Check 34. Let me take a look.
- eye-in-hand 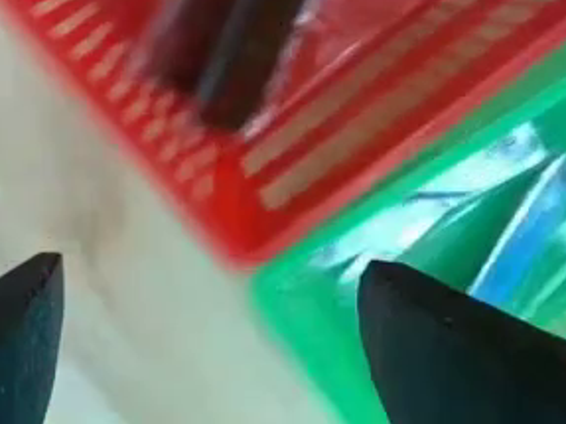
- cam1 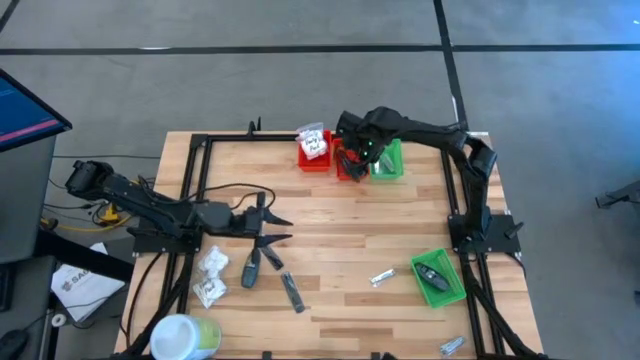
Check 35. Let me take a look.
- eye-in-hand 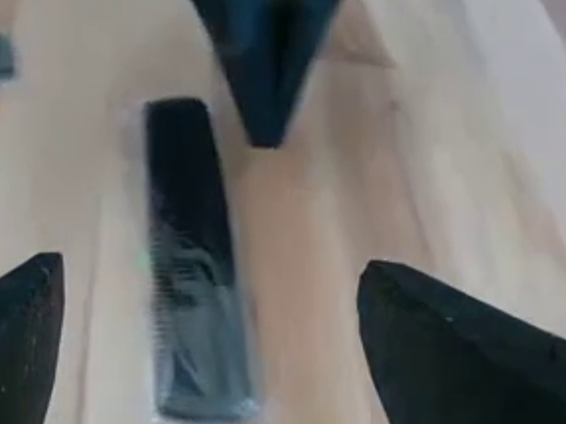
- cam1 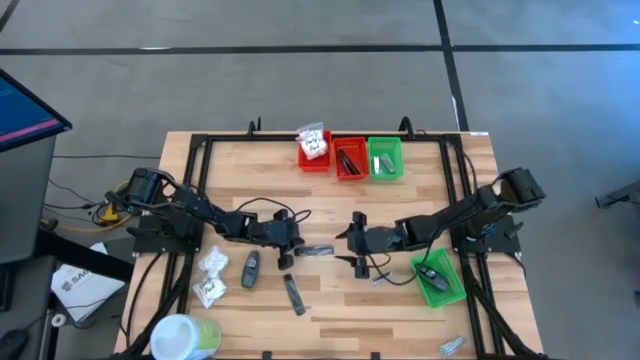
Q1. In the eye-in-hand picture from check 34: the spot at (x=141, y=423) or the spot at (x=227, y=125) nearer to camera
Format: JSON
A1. {"answer": "spot at (x=227, y=125)"}

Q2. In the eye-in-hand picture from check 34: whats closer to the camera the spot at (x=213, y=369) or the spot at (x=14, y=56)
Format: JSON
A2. {"answer": "spot at (x=14, y=56)"}

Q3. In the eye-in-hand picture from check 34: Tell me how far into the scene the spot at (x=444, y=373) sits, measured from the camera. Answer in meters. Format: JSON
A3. {"answer_m": 0.086}

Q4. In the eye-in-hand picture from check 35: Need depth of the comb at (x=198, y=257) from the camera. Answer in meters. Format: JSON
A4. {"answer_m": 0.220}

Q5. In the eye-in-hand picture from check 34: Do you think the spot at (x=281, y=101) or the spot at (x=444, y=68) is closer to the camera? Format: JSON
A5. {"answer": "spot at (x=444, y=68)"}

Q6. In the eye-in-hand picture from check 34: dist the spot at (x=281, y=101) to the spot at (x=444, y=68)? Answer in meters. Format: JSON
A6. {"answer_m": 0.052}

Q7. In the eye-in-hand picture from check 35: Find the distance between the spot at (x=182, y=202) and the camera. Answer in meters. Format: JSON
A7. {"answer_m": 0.229}

